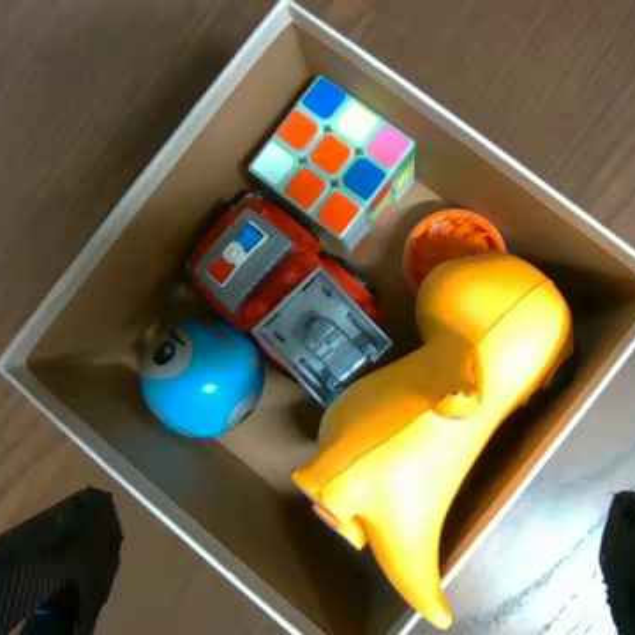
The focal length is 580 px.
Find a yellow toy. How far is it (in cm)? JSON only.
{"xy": [411, 420], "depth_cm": 20.4}
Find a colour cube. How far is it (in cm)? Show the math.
Position in the image: (334, 161)
Edges: (300, 213), (376, 115)
Size in pixels = sqrt((376 - 300)^2 + (213 - 115)^2) = 124 px
True size: about 5.6 cm
Distance from the camera = focal length * true size / size in pixels = 580 * 5.6 / 124 = 26.2 cm
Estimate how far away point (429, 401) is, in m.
0.202
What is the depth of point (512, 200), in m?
0.241
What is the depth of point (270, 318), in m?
0.240
